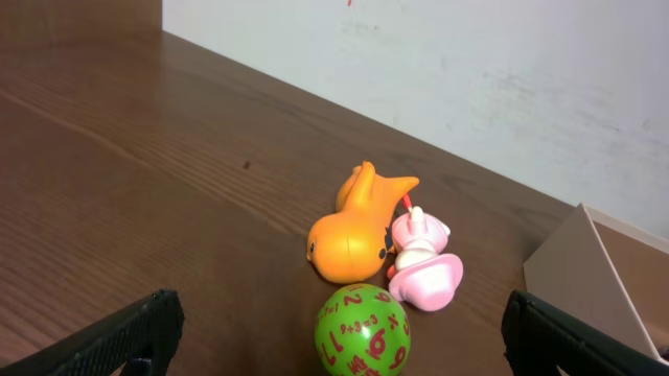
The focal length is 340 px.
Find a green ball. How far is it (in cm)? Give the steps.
Position in the image: (363, 338)
Edge pixels: (316, 330), (408, 330)
Size in pixels = 408 - 316 = 92 px
Real size ≈ 6.1 cm
Distance = focal length · real size / size in pixels = 340 · 6.1 / 92 = 22.5 cm
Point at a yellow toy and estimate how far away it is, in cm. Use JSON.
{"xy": [347, 250], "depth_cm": 27.3}
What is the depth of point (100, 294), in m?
0.240
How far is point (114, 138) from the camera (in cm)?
37.5
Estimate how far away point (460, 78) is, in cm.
54.2
